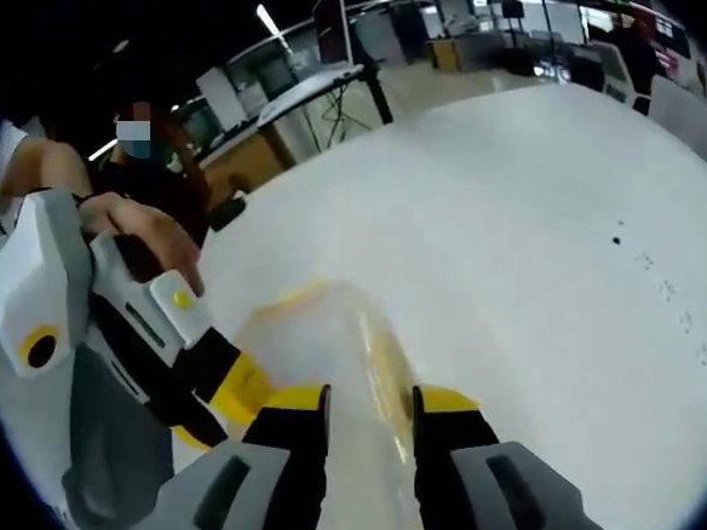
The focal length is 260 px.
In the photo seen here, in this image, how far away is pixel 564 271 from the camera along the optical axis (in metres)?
0.17

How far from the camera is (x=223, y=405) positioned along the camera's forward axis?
0.298ft

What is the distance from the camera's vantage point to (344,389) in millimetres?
195

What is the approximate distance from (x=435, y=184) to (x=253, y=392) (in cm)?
31.1

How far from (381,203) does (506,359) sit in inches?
9.52

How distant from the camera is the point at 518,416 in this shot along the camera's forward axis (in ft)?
0.42

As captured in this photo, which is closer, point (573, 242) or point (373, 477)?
point (373, 477)

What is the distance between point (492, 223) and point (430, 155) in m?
0.18

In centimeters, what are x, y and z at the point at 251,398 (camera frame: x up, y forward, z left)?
(-5.9, 9.7, 4.6)

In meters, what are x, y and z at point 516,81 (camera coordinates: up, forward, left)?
(2.758, 2.482, -2.337)

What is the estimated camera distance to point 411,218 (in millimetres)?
291

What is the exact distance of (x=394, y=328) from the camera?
0.698 ft

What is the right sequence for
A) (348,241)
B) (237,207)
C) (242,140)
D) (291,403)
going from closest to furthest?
(291,403) → (348,241) → (237,207) → (242,140)

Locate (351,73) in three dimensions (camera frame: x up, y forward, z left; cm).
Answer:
(41.2, 43.9, 1.0)

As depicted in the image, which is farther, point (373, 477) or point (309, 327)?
point (309, 327)

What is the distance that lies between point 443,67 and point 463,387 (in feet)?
16.77

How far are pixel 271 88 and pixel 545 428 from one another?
511.4cm

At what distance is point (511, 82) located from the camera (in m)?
2.47

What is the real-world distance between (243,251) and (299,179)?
0.19 metres

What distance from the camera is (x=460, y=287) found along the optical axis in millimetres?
211

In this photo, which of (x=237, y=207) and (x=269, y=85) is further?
(x=269, y=85)

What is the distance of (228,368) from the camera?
0.10 metres

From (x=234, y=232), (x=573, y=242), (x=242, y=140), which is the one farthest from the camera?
(x=242, y=140)
